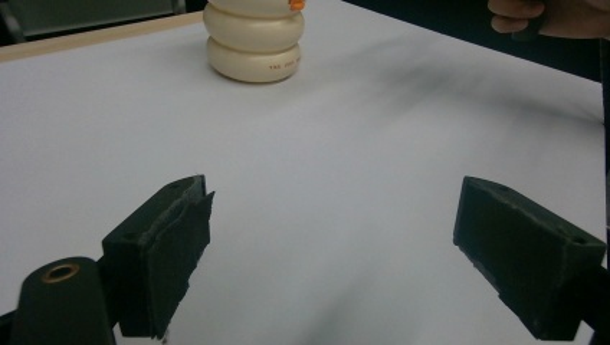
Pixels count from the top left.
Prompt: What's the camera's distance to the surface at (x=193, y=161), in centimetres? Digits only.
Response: 23.4

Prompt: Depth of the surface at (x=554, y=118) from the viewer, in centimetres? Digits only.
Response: 36.1

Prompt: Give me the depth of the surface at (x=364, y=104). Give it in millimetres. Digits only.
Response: 328

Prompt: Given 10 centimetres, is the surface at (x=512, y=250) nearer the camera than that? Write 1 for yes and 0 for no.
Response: 1

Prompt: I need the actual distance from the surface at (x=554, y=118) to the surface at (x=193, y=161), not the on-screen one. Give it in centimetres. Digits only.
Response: 39.9

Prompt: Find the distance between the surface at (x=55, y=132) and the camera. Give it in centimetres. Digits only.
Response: 23.7

